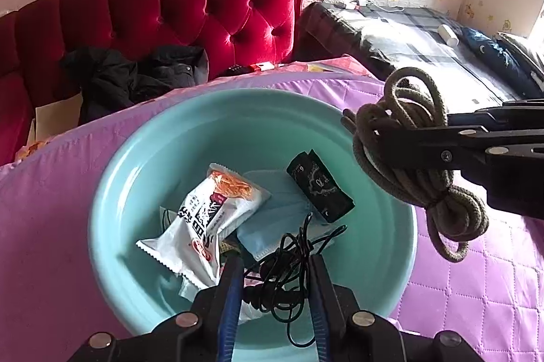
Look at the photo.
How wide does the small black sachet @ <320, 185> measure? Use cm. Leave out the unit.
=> 3.5
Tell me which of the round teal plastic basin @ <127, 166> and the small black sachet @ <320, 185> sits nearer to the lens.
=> round teal plastic basin
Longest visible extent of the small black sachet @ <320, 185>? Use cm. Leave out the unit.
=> 7.9
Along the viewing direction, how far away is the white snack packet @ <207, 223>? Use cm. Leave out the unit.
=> 24.4
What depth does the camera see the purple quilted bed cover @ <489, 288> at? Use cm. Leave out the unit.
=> 26.5
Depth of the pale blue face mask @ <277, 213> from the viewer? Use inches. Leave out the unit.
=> 11.4
